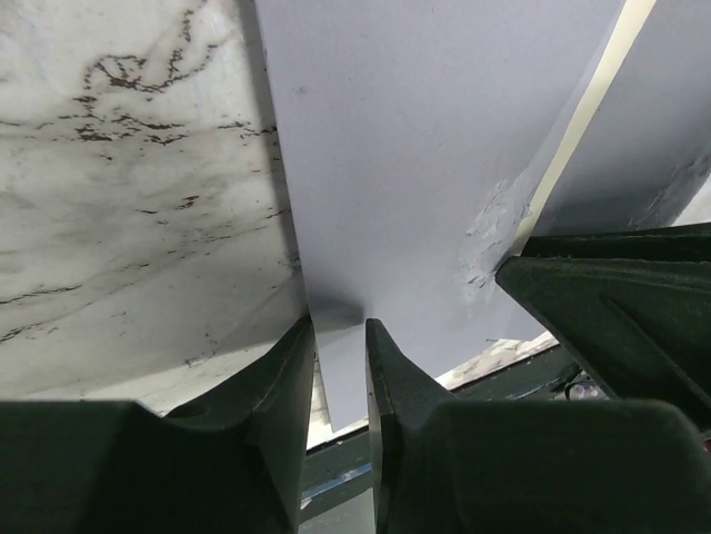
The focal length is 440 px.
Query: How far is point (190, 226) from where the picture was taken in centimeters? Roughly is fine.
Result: around 10 cm
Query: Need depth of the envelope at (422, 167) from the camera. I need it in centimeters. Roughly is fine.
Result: around 12 cm
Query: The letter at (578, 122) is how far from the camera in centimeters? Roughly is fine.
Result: around 14 cm
